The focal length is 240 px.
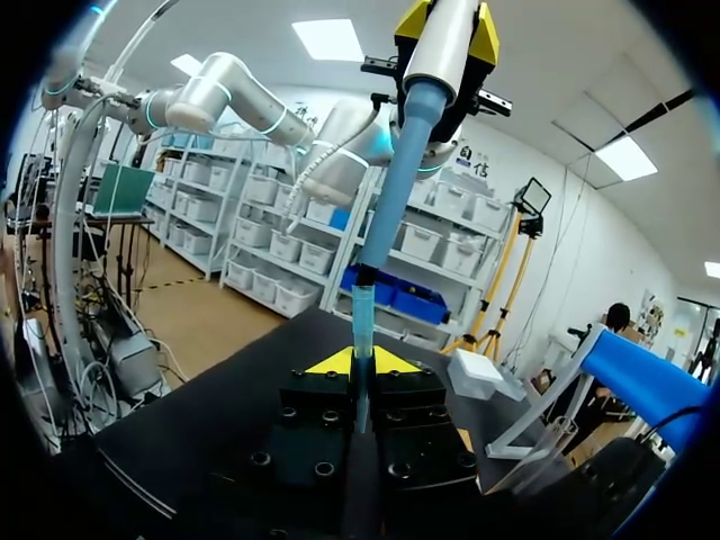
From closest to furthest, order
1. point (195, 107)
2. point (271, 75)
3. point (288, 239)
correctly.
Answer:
point (195, 107)
point (288, 239)
point (271, 75)

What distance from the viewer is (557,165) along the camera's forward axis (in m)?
1.90

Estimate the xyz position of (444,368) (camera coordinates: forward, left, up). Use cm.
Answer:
(56.9, -21.5, -28.0)

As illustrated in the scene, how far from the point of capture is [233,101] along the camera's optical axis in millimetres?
390

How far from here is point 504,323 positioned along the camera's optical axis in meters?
2.15

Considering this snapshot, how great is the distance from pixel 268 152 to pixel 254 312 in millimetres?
1524

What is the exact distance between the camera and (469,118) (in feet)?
6.77

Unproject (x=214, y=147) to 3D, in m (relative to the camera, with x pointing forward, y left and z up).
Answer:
(2.124, 1.762, 1.359)

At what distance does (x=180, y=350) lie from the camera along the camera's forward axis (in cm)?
108.8

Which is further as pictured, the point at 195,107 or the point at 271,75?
the point at 271,75

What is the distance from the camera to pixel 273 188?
6.458 ft

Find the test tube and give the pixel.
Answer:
[362, 327]

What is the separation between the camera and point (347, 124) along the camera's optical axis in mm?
309

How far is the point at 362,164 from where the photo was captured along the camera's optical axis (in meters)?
0.34

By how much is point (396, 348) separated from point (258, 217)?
2.49m

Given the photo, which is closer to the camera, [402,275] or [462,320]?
[462,320]

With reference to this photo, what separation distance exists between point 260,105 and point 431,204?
1633 mm

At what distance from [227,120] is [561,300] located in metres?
4.69
